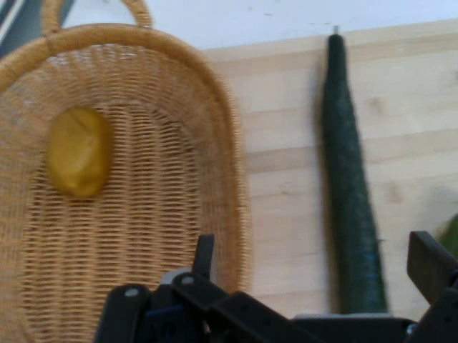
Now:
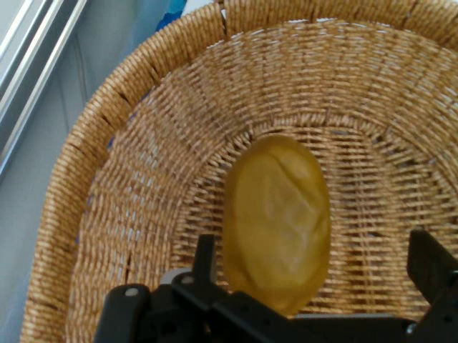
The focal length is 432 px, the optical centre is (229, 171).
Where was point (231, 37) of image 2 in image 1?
[58, 55]
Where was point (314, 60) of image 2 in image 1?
[114, 67]
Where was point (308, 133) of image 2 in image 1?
[117, 110]
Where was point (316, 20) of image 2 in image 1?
[106, 45]
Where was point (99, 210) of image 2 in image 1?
out of view
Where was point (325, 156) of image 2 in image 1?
[124, 121]
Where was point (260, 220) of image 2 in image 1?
[59, 143]
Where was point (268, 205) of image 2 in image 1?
[65, 135]
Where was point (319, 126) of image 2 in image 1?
[123, 105]
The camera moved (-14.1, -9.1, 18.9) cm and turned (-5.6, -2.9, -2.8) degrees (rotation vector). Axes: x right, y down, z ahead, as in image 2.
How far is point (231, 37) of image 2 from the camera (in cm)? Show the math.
Same point in image 1: (58, 55)
Lens distortion: small
With the camera's turn undone = (58, 55) rotated by (5.6, 2.9, 2.8) degrees = (85, 3)
Shift in x = 85 - 231 = -146 px
Pixels from centre = 85 - 229 = -144 px
Depth = (focal length × move right - pixels from centre × move ahead) / shift = (432 × (-14.1) - (-144) × 18.9) / (-146) = (-6091.2 - (-2721.6)) / (-146) = -3369.6 / (-146) = 23.1 cm
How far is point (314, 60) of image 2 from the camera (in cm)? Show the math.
Same point in image 1: (114, 67)
Lens distortion: small
With the camera's turn undone = (114, 67) rotated by (5.6, 2.9, 2.8) degrees = (140, 18)
Shift in x = 140 - 314 = -174 px
Pixels from centre = 140 - 229 = -89 px
Depth = (focal length × move right - pixels from centre × move ahead) / shift = (432 × (-14.1) - (-89) × 18.9) / (-174) = (-6091.2 - (-1682.1)) / (-174) = -4409.1 / (-174) = 25.3 cm
